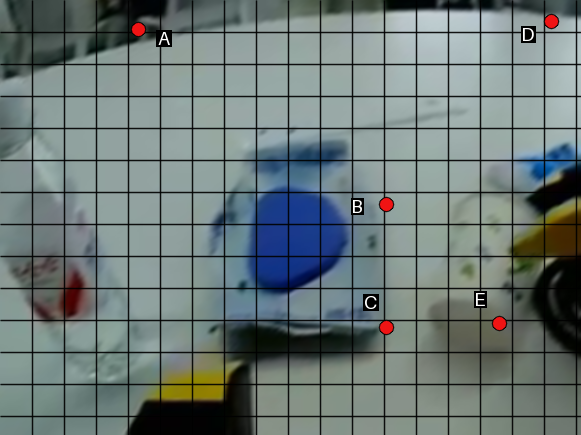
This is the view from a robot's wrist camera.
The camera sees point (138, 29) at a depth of 2083 mm.
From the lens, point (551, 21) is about 1035 mm away.
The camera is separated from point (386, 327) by 263 mm.
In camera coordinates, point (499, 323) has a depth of 208 mm.
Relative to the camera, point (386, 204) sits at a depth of 365 mm.
